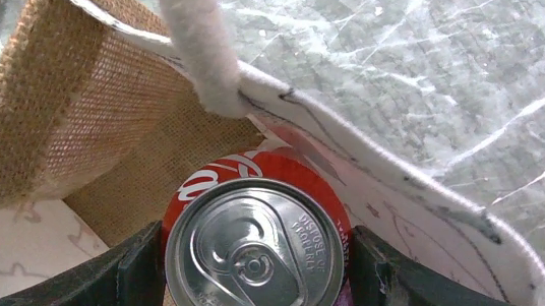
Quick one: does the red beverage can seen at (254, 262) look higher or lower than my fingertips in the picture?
Lower.
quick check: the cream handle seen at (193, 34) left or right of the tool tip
Left.
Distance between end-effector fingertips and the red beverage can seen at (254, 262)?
3 cm.
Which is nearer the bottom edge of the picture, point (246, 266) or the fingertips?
Point (246, 266).
